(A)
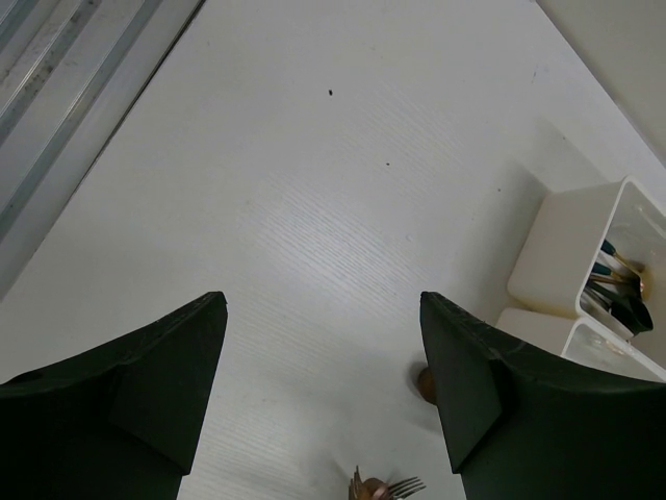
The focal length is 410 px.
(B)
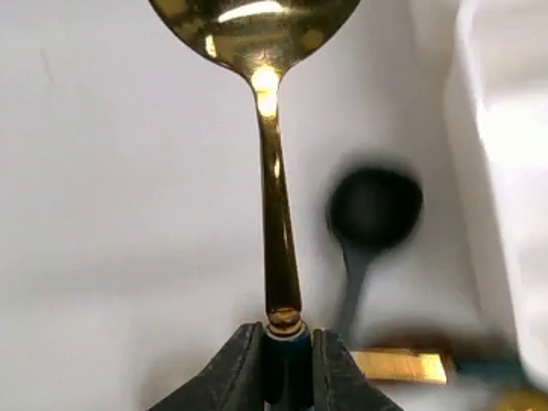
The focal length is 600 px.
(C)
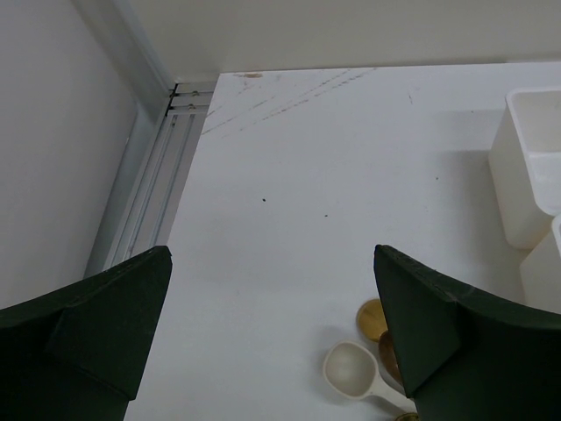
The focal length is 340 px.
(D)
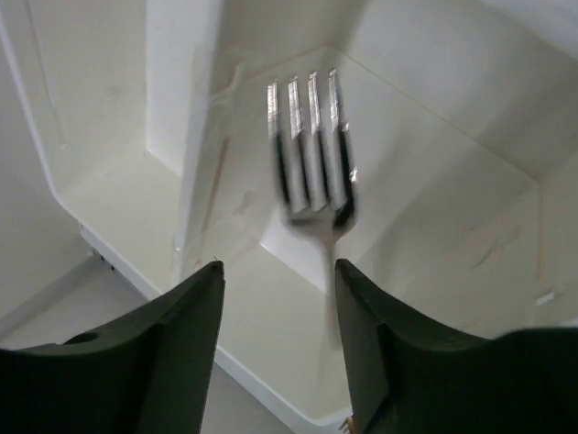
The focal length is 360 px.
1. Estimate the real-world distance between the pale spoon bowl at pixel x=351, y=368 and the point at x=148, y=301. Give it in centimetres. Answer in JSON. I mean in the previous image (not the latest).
{"value_cm": 25}
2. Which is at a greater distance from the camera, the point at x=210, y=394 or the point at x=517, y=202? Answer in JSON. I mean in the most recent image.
{"value": "point at x=210, y=394"}
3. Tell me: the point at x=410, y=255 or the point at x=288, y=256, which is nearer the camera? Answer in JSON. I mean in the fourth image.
{"value": "point at x=410, y=255"}
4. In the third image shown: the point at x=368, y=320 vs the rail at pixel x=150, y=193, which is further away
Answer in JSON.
{"value": "rail at pixel x=150, y=193"}
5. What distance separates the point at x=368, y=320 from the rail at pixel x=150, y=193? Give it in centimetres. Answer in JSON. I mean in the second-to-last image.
{"value_cm": 34}
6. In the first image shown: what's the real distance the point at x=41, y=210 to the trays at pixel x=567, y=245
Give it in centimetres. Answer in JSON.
{"value_cm": 44}
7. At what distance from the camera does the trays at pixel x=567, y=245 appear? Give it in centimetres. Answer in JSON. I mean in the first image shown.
{"value_cm": 39}
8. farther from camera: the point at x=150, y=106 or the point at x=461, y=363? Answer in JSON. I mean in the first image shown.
{"value": "point at x=150, y=106"}
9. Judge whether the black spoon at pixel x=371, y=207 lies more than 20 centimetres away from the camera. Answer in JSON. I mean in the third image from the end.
{"value": true}
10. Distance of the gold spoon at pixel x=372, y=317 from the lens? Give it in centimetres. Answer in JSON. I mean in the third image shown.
{"value_cm": 34}
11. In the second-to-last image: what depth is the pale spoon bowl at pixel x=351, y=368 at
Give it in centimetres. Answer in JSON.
{"value_cm": 32}
